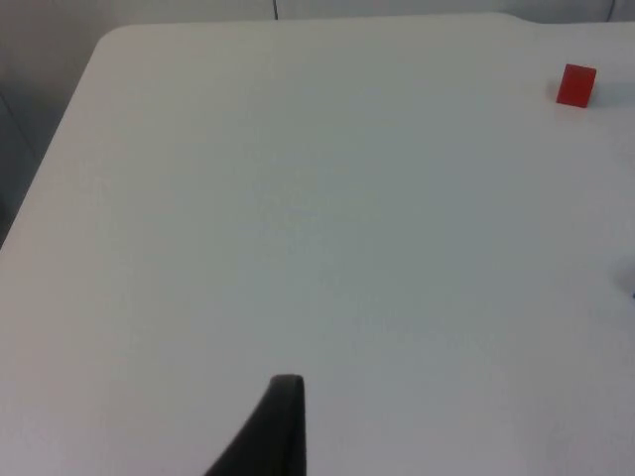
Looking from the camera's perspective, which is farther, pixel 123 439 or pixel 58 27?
pixel 58 27

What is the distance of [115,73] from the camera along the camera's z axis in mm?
682

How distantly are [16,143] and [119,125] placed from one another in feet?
1.170

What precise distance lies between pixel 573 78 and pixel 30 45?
0.639 metres

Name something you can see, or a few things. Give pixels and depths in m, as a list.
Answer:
- small red block (575,84): 0.589 m

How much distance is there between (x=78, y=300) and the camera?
0.486m

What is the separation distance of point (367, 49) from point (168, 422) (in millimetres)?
466

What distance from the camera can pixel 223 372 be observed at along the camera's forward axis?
0.440m

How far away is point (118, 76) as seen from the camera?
67.8 centimetres

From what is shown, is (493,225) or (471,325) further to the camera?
(493,225)

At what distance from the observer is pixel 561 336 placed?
44.7cm

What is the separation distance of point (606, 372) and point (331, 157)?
298mm

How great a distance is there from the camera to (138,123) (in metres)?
0.625

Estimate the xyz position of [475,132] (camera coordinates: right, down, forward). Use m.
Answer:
(0.149, -0.113, 0.592)

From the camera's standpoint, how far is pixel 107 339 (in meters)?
0.462

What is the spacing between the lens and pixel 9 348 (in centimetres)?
46.1

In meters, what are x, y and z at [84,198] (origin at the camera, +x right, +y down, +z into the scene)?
(-0.216, -0.046, 0.559)

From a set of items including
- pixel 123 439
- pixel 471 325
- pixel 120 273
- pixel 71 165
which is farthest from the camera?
pixel 71 165
